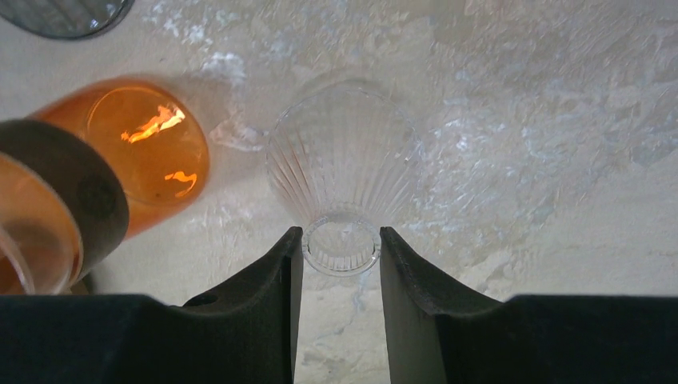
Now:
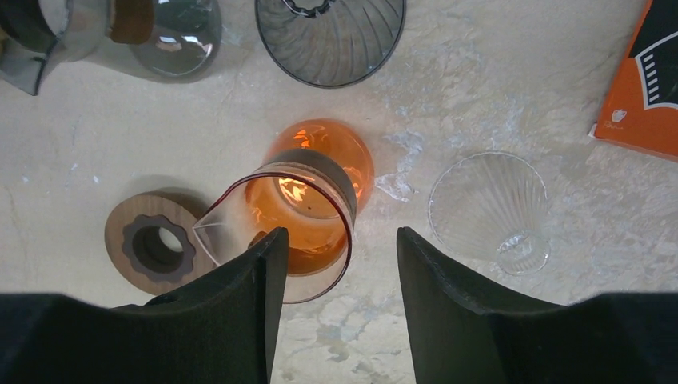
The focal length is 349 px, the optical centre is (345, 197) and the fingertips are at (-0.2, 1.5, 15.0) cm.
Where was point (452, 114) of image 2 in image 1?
[259, 11]
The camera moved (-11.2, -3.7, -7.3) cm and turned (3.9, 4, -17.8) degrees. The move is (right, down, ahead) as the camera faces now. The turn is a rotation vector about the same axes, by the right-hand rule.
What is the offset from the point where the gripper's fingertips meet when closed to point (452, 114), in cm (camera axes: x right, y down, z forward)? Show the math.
Same point in image 1: (259, 11)
Lens distortion: small
Corrected for the turn = (259, 11) rotated by (-3.9, -4, 17.8) degrees = (293, 17)
Parallax in x = 293 - 452 = -159 px
Pixels from centre = 293 - 345 = -52 px
Depth = (focal length * move right - pixels from centre * move ahead) / parallax = (349 * (-11.2) - (-52) * (-7.3)) / (-159) = (-3908.8 - 379.6) / (-159) = -4288.4 / (-159) = 27.0 cm
Right of the camera = (x - centre x) * depth / focal length = (452 - 345) * 27.0 / 349 = 8.3 cm
Down from the camera = (y - centre y) * depth / focal length = (114 - 197) * 27.0 / 349 = -6.4 cm
Offset = (right, down, depth) - fingertips = (8.3, -6.4, 27.0) - (-0.2, 1.5, 15.0) = (8.5, -7.9, 12.0) cm
Would the fingertips close on that exact spot? no
